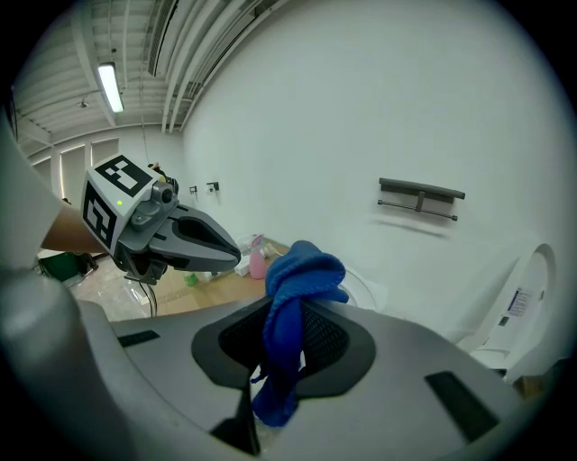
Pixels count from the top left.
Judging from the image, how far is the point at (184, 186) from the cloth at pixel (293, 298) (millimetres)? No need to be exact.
3802

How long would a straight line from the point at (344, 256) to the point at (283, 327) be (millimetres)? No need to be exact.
653

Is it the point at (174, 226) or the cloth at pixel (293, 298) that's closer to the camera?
cloth at pixel (293, 298)

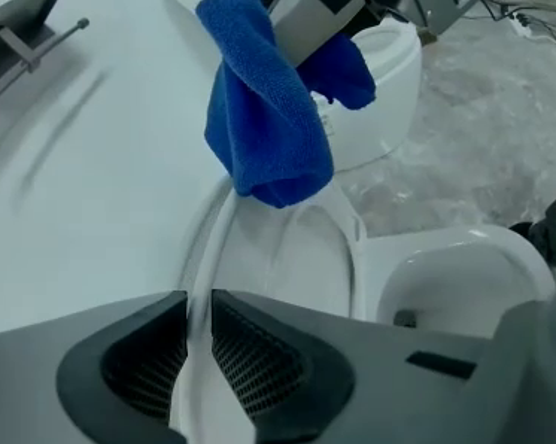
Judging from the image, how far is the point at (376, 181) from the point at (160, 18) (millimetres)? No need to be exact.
1062

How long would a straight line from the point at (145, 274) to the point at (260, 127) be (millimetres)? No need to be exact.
368

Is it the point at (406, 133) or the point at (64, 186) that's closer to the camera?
point at (64, 186)

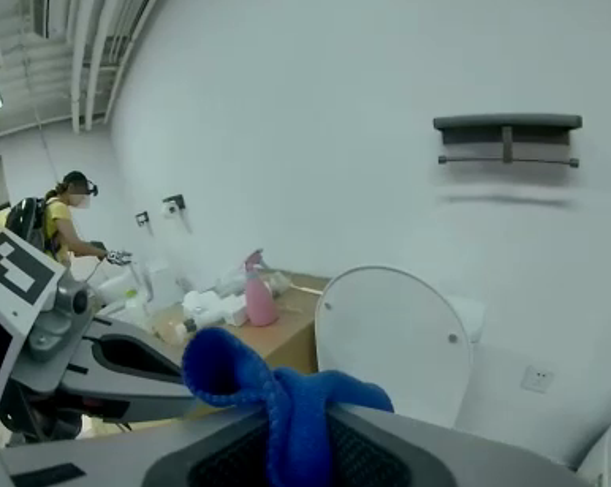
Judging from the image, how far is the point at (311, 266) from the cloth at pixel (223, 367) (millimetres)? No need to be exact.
849

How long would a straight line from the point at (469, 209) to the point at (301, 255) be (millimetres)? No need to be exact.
624

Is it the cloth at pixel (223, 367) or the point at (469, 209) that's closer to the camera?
cloth at pixel (223, 367)

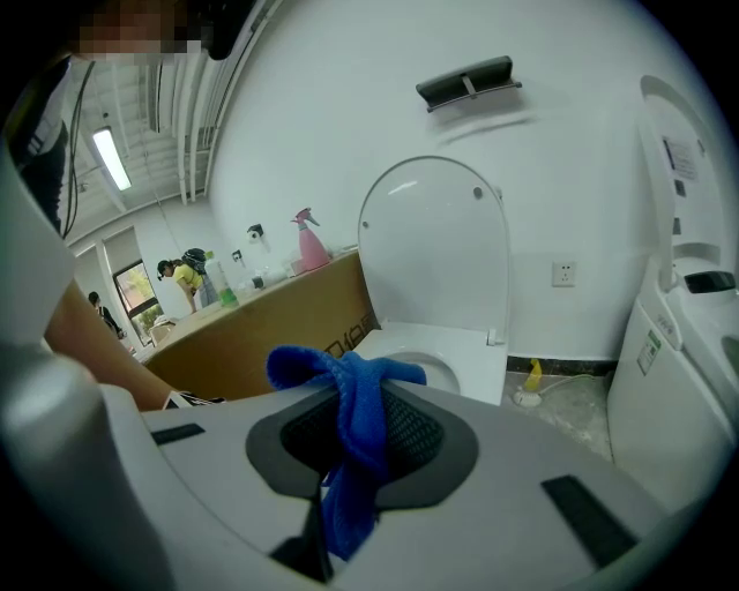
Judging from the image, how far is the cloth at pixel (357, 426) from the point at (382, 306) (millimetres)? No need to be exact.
450

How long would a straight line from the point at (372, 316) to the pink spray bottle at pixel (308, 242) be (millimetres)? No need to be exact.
331

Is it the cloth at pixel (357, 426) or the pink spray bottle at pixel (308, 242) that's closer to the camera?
cloth

